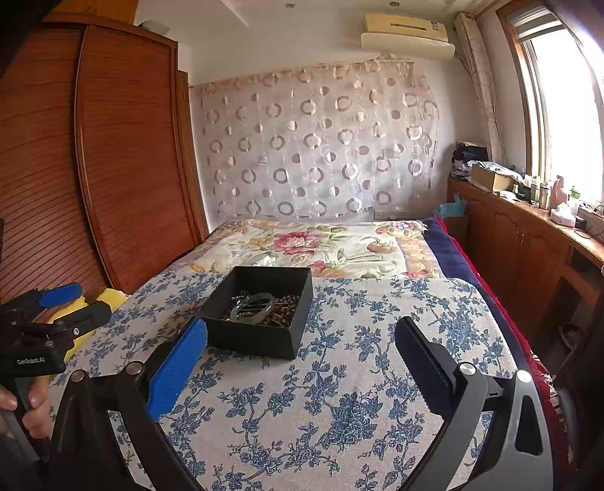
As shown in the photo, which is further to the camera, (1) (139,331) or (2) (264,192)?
(2) (264,192)

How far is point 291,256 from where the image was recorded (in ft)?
3.76

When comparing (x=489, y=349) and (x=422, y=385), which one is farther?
(x=489, y=349)

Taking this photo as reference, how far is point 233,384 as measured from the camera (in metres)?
0.23

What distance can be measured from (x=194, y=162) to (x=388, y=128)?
1.91m

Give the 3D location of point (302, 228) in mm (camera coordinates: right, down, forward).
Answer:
(10, -168, 1462)

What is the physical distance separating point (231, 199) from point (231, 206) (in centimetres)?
7.5

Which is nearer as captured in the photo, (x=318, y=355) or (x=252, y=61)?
(x=318, y=355)

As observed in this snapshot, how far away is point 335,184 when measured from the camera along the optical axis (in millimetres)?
2071

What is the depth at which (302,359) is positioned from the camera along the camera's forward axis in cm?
26.0

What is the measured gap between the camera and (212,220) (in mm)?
2405

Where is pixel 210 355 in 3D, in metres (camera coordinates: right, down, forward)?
(-0.120, 0.134, 0.272)

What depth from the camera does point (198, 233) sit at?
1.46 meters

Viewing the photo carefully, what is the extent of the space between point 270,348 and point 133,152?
114.8 cm

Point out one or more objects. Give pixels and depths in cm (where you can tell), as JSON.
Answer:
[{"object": "blue-flowered cloth", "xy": [339, 397], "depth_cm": 20.7}, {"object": "black open box", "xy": [249, 342], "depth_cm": 25.9}, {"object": "pale green bangle", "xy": [252, 305]}]

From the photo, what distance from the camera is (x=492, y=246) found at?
1186mm

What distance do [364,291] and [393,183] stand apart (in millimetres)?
1887

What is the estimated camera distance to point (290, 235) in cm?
138.8
